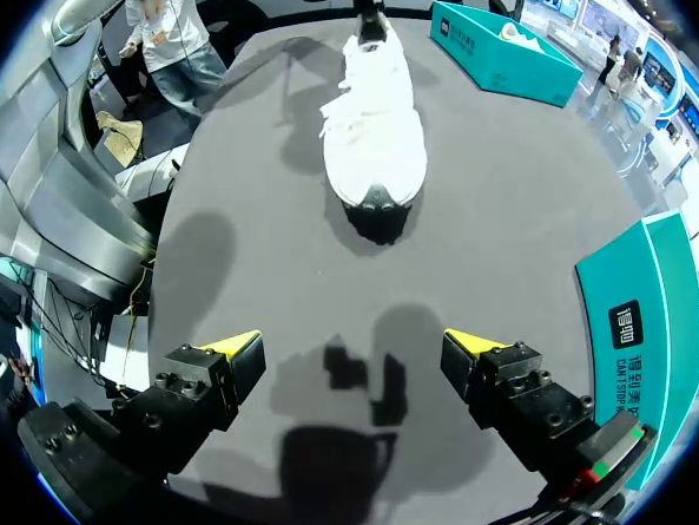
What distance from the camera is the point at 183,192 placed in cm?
33.4

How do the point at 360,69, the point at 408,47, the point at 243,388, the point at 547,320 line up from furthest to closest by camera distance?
the point at 408,47 > the point at 547,320 > the point at 360,69 > the point at 243,388

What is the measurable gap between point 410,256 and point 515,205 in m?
0.18

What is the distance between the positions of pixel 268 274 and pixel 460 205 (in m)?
0.25

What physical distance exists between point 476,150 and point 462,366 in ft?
1.17

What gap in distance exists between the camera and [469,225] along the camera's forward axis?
0.28 m

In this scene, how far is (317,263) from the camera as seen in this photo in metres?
0.28

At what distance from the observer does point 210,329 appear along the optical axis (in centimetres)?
25.7

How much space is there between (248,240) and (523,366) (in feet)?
0.99

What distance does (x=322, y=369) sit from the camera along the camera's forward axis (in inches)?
9.37

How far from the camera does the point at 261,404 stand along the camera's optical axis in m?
0.23

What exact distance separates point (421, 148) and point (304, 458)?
334 mm

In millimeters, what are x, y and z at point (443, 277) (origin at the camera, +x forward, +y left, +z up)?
(264, -104, -18)

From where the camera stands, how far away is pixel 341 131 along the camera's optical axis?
8.27 inches

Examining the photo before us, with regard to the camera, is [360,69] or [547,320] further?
[547,320]

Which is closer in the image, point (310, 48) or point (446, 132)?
point (446, 132)

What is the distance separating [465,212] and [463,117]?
21.2 centimetres

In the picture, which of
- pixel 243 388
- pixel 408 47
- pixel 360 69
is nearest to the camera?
pixel 243 388

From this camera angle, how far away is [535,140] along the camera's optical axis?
13.16 inches

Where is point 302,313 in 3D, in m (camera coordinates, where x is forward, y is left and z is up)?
(0.260, 0.050, -0.054)

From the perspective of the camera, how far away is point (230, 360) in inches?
3.22

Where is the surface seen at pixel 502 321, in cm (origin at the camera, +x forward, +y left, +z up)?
(24.0, -17.3, -7.0)

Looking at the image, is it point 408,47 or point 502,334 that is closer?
point 502,334
